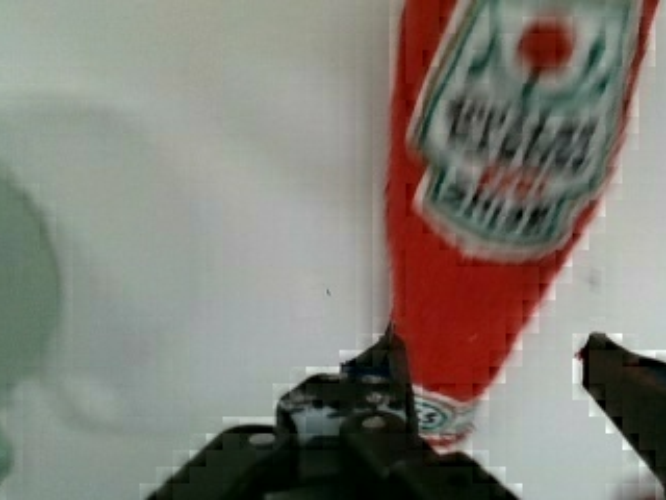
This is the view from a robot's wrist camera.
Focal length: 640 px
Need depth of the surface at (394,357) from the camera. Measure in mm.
143

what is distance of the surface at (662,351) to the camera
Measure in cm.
24.6

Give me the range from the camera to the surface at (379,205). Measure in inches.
10.1

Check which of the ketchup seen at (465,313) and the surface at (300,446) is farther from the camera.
ketchup seen at (465,313)

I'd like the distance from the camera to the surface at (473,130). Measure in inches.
7.3

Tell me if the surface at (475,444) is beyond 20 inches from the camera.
No.

